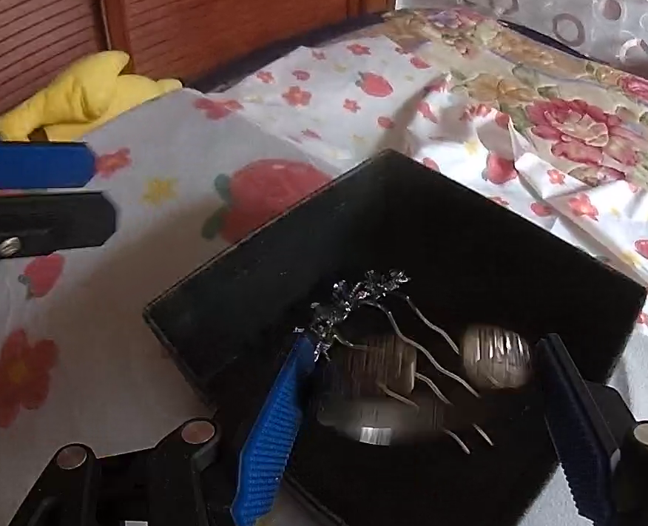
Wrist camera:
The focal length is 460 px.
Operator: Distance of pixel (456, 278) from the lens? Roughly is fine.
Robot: 19 cm
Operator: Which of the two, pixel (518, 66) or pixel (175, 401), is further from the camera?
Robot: pixel (518, 66)
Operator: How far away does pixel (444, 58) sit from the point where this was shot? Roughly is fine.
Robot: 99 cm
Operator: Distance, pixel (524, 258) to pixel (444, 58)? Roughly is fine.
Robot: 98 cm
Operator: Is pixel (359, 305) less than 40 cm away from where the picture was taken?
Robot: yes
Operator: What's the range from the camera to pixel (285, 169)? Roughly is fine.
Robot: 29 cm
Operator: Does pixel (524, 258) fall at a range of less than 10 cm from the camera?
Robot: no
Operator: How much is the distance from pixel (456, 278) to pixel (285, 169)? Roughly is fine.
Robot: 14 cm
